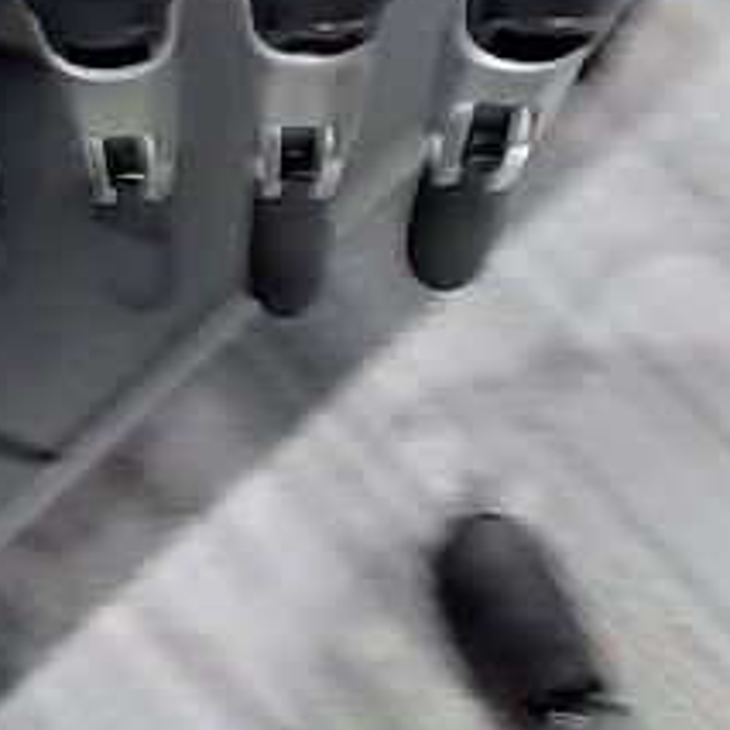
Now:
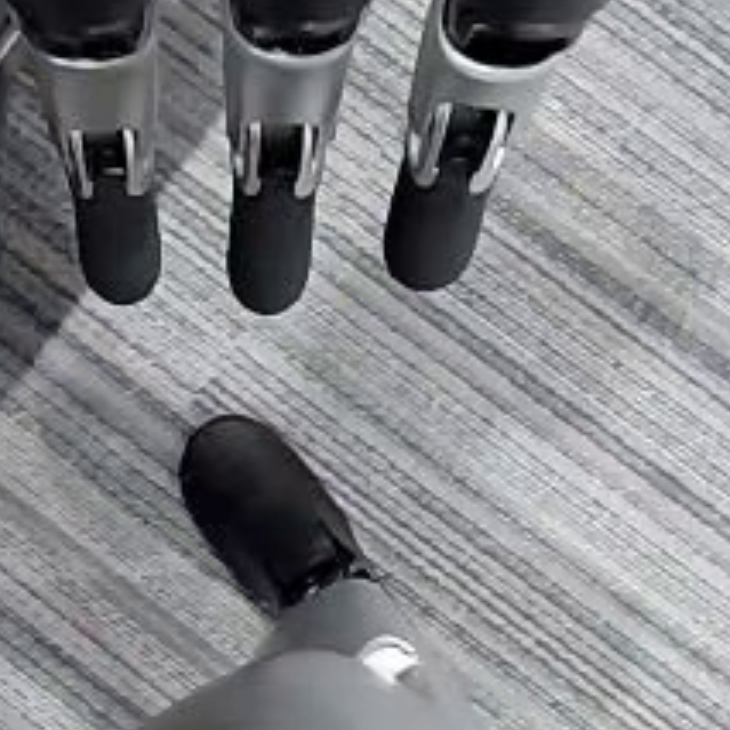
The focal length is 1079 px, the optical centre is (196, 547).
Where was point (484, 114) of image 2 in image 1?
on the gripper
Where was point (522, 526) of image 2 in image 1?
out of view
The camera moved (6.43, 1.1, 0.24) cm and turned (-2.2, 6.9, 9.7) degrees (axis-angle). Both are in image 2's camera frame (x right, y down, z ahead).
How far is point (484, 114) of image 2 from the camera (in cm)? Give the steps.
Same point in image 1: it moves with the camera, so can't triangulate
Depth ≈ 15.6 cm
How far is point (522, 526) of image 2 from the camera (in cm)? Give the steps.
Same point in image 1: out of view, so can't triangulate
Depth ≈ 57.1 cm
